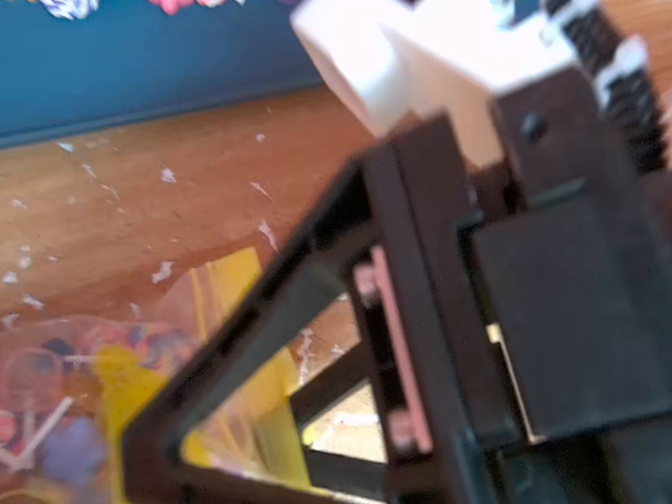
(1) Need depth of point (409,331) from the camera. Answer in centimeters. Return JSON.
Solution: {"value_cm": 7.7}
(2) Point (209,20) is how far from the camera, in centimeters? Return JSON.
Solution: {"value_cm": 26.8}
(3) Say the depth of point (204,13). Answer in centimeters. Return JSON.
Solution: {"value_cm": 26.8}
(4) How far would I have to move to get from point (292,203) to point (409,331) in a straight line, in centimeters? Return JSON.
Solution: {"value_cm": 18.6}
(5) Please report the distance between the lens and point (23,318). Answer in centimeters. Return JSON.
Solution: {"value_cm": 20.8}
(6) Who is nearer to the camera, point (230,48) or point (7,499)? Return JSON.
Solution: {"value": "point (7,499)"}
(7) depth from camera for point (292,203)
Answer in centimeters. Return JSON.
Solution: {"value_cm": 25.7}
